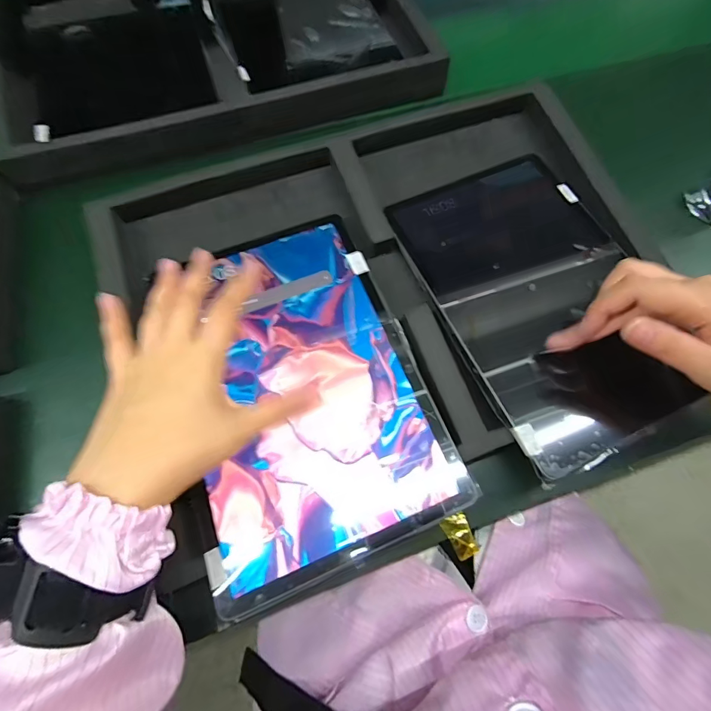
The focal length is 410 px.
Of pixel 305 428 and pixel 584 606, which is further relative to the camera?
pixel 584 606

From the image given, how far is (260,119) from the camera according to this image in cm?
37.6

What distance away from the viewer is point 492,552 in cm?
39.8

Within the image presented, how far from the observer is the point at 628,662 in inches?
9.09

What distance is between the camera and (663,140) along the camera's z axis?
0.429m

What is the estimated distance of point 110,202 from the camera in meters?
0.338

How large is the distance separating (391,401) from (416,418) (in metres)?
0.020

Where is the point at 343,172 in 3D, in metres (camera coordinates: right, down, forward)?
(-0.009, -0.158, 0.342)

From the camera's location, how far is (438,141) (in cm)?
38.3

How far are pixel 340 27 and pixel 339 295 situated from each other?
328mm

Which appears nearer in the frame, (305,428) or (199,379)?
(199,379)

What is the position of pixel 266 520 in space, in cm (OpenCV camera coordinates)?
(-5.4, 10.2, 26.2)

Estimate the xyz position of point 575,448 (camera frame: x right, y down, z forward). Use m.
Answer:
(0.149, 0.062, 0.268)

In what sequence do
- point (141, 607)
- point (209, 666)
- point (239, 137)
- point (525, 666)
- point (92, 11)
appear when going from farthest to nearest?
point (209, 666), point (92, 11), point (239, 137), point (525, 666), point (141, 607)

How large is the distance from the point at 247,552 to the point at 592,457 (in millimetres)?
230

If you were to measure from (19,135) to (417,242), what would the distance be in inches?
14.70

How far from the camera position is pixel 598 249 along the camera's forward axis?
0.328 meters

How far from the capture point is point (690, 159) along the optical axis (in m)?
0.411

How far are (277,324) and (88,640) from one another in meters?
0.200

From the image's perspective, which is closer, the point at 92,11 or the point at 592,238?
the point at 592,238

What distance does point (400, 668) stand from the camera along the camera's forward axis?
1.049ft

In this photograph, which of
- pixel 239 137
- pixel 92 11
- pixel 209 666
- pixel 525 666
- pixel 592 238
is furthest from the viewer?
pixel 209 666

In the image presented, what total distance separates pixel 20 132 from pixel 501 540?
1.957 feet
